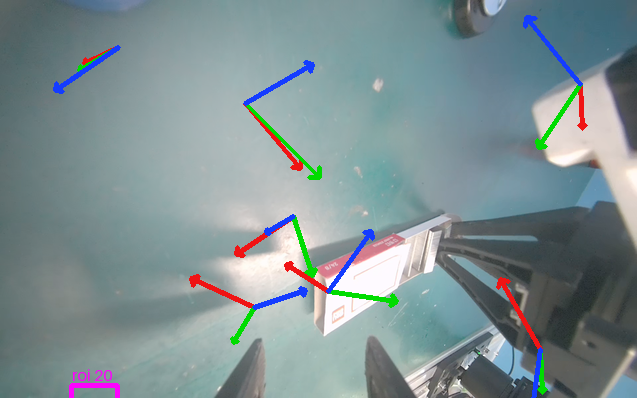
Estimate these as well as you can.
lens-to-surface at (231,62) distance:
7.4 cm
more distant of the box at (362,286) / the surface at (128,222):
the box at (362,286)
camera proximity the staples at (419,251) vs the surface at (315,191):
the surface at (315,191)
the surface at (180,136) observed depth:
7.4 cm
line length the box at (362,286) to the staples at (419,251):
6.1 cm
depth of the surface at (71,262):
7.1 cm
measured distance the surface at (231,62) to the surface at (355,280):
11.2 cm
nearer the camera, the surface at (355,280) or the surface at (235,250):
the surface at (235,250)
